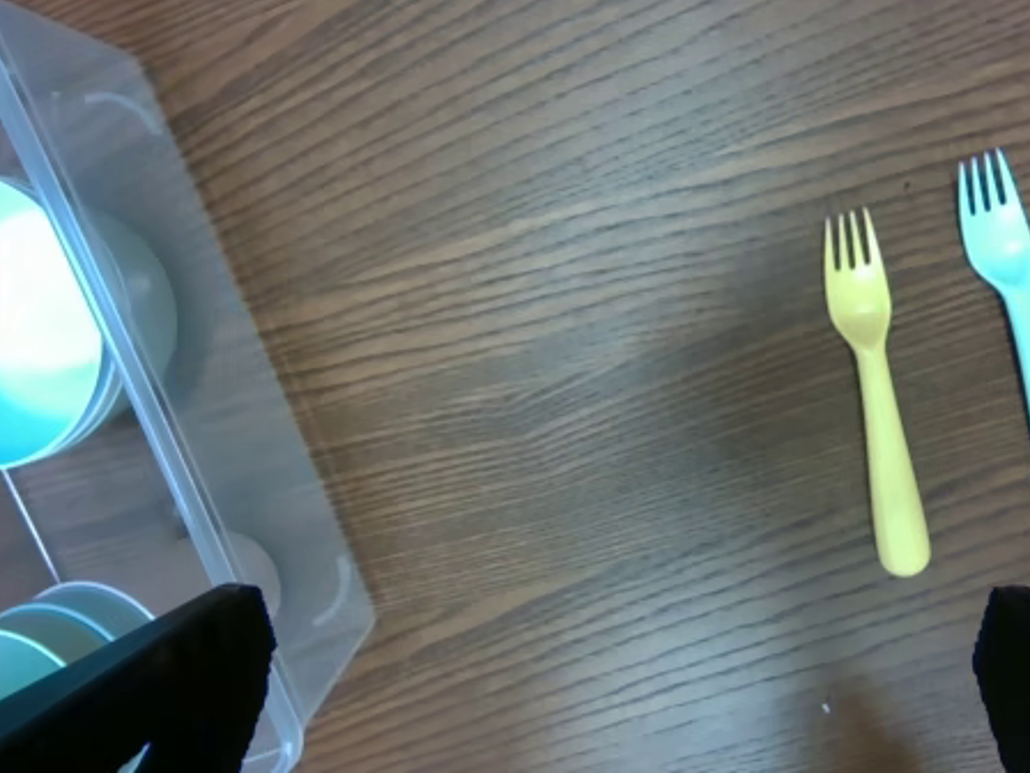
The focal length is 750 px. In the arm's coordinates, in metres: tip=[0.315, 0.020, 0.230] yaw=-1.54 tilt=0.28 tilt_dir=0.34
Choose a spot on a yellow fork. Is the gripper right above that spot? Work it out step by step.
Yellow fork: pixel (856, 281)
Where the gripper would land: (662, 350)
Gap right in the picture ≈ 0.079 m
Gap up in the picture ≈ 0.032 m
Picture right, in the arm's axes = (cos(yaw), sin(yaw)) = (cos(-1.54), sin(-1.54)) = (0.031, -1.000)
Picture up, in the arm's axes = (-sin(yaw), cos(yaw)) = (1.000, 0.031)
Move = gap right × picture right + gap up × picture up = 0.079 × (0.031, -1.000) + 0.032 × (1.000, 0.031) = (0.034, -0.078) m
Goal = tip + move = (0.315, 0.020) + (0.034, -0.078) = (0.349, -0.058) m
Length of the move = √(0.034² + (-0.078)²) = 0.085 m
Lined up (within 0.02 m)? 0.085 ≥ 0.02, so no
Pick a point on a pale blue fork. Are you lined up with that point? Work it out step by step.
Pale blue fork: pixel (994, 219)
Where the gripper would land: (662, 350)
Gap right in the picture ≈ 0.132 m
Gap up in the picture ≈ 0.057 m
Picture right, in the arm's axes = (cos(yaw), sin(yaw)) = (cos(-1.54), sin(-1.54)) = (0.031, -1.000)
Picture up, in the arm's axes = (-sin(yaw), cos(yaw)) = (1.000, 0.031)
Move = gap right × picture right + gap up × picture up = 0.132 × (0.031, -1.000) + 0.057 × (1.000, 0.031) = (0.061, -0.130) m
Goal = tip + move = (0.315, 0.020) + (0.061, -0.130) = (0.376, -0.110) m
Length of the move = √(0.061² + (-0.130)²) = 0.144 m
Lined up (within 0.02 m)? 0.144 ≥ 0.02, so no
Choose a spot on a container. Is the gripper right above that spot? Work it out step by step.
Container: pixel (17, 102)
Where the gripper would land: (662, 350)
Gap right in the picture ≈ -0.212 m
Gap up in the picture ≈ 0.092 m
Picture right, in the arm's axes = (cos(yaw), sin(yaw)) = (cos(-1.54), sin(-1.54)) = (0.031, -1.000)
Picture up, in the arm's axes = (-sin(yaw), cos(yaw)) = (1.000, 0.031)
Move = gap right × picture right + gap up × picture up = -0.212 × (0.031, -1.000) + 0.092 × (1.000, 0.031) = (0.085, 0.215) m
Goal = tip + move = (0.315, 0.020) + (0.085, 0.215) = (0.400, 0.235) m
Length of the move = √(0.085² + 0.215²) = 0.231 m
Lined up (within 0.02 m)? 0.231 ≥ 0.02, so no
